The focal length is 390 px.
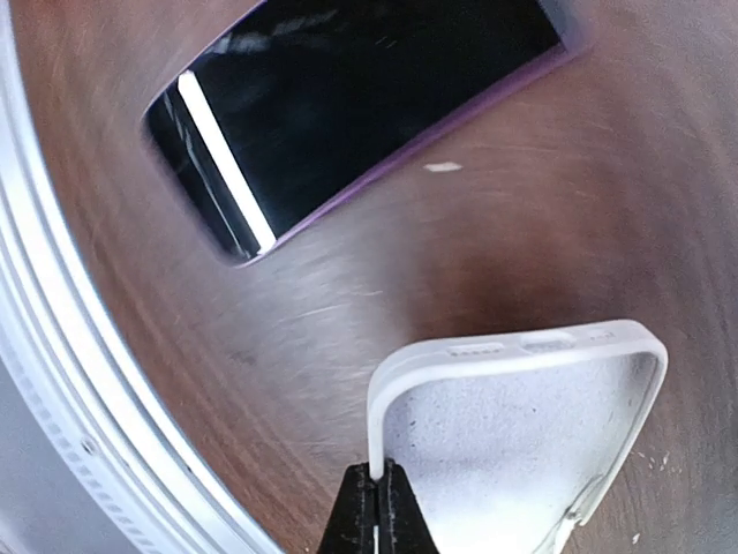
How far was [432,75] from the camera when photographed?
0.359 ft

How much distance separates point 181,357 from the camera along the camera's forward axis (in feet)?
0.49

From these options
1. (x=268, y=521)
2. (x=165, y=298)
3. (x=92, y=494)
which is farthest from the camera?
(x=92, y=494)

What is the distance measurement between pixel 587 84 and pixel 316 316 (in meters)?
0.12

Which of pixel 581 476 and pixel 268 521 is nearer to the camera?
pixel 581 476

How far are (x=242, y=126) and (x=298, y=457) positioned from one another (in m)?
0.14

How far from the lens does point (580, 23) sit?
0.330ft

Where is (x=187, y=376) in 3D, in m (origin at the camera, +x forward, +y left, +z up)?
(0.153, 0.082, -0.045)

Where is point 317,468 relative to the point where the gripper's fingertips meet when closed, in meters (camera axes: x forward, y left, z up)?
(0.064, 0.027, -0.030)

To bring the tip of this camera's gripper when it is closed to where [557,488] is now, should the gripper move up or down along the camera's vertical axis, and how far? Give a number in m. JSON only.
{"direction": "down", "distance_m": 0.029}

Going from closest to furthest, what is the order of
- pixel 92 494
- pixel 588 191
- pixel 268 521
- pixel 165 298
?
1. pixel 588 191
2. pixel 165 298
3. pixel 268 521
4. pixel 92 494

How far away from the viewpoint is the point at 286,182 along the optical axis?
12.5 cm

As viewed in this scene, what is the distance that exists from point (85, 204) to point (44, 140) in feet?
0.16

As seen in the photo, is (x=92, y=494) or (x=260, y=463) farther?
(x=92, y=494)

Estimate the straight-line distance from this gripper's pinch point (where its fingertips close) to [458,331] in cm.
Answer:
6.0

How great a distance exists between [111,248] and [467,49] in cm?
15.9

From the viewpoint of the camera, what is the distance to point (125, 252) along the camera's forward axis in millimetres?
143

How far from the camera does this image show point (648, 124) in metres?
0.11

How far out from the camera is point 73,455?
0.18m

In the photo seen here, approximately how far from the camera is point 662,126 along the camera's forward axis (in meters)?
0.10

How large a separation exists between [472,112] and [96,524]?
35.8 centimetres

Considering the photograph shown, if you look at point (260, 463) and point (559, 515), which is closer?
point (559, 515)

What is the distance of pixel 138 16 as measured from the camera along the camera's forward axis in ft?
0.38

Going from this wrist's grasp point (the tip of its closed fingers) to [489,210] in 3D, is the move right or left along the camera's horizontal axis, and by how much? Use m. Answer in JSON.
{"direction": "right", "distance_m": 0.035}

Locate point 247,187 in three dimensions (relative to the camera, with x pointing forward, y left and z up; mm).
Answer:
(127, 44, 30)

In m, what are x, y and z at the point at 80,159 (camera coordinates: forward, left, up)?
(0.136, 0.132, 0.051)

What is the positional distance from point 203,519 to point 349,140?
0.21 m
